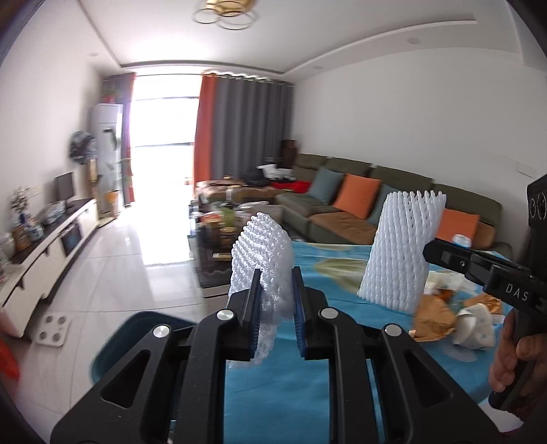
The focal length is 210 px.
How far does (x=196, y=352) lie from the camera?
5.2cm

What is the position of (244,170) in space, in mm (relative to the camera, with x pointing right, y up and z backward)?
(-549, 894, -3704)

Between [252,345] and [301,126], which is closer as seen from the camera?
[252,345]

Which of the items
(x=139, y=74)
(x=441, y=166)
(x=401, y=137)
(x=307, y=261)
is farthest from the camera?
(x=139, y=74)

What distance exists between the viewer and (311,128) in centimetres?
322.5

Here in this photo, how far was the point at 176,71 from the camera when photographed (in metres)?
2.56

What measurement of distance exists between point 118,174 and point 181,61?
1990mm

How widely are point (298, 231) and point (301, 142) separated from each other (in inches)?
81.42

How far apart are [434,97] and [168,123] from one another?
3820 millimetres

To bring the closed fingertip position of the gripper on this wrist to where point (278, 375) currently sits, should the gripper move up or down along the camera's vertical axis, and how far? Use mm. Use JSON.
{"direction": "down", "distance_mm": 133}

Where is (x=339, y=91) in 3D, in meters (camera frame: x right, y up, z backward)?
(0.932, 1.862, -2.513)

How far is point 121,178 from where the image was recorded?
8.710ft

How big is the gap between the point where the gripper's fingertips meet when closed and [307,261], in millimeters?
309

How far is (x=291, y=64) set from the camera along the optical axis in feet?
8.85

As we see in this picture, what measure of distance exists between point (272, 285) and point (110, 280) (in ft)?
5.84

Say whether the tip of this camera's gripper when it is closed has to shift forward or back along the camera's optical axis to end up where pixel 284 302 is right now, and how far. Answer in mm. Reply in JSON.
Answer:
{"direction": "back", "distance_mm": 34}

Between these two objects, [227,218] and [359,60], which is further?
[359,60]

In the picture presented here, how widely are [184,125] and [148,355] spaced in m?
3.87

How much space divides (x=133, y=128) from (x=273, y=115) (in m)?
2.55

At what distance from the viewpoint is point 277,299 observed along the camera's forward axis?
9.8 centimetres

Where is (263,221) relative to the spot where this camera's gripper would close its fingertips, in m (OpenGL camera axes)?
(-0.009, 0.034, -0.027)

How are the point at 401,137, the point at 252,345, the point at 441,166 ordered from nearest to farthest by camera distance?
the point at 252,345, the point at 441,166, the point at 401,137

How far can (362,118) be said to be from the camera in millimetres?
2249

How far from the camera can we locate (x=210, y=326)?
0.07 m

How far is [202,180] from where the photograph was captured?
11.262 feet

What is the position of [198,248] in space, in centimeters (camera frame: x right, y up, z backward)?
(-43.2, -15.7, -112.7)

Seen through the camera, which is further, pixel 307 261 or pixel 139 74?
pixel 139 74
